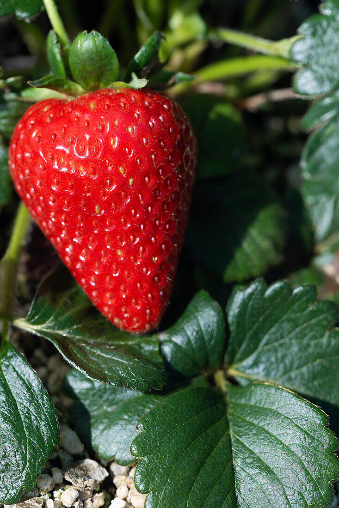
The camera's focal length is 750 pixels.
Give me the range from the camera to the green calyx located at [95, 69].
Around 13.6cm.

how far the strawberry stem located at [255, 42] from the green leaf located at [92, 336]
I'd say 8.0cm.

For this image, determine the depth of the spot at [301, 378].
Approximately 14.7cm.

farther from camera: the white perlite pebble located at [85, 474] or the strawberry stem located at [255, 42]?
I think the strawberry stem.

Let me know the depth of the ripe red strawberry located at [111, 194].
13.4cm.

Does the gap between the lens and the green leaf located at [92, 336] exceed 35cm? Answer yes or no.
no

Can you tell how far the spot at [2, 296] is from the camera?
Depth: 15.0cm.

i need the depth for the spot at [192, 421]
It's about 13.5cm away.

